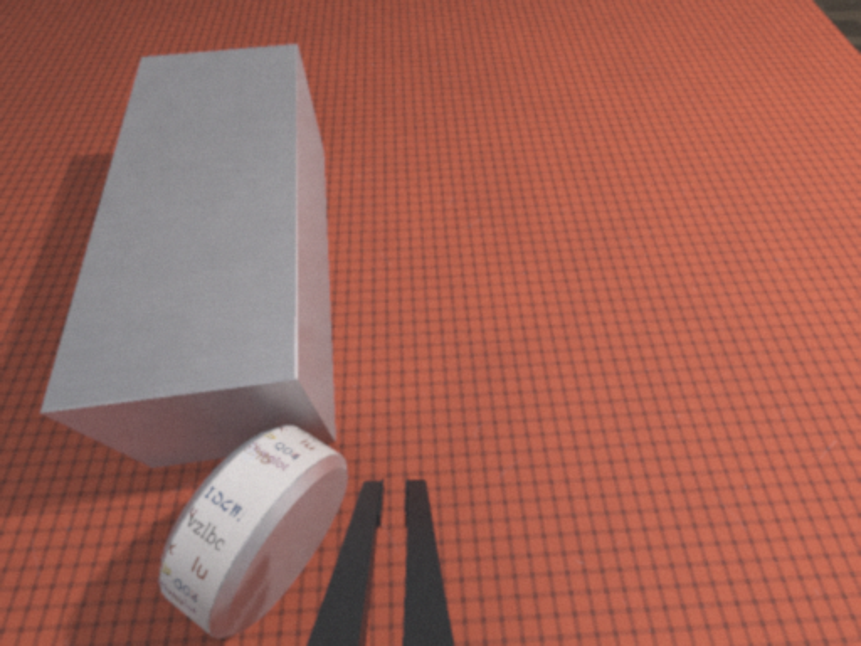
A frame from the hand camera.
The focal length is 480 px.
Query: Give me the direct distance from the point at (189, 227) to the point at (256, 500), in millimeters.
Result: 142
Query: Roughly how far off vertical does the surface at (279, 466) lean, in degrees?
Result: 59
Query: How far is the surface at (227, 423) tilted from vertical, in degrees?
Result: 0
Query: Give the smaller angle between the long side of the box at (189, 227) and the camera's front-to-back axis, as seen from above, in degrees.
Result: 7
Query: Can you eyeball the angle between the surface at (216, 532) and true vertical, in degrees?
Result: 78
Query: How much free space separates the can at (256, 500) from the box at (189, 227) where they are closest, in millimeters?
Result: 5
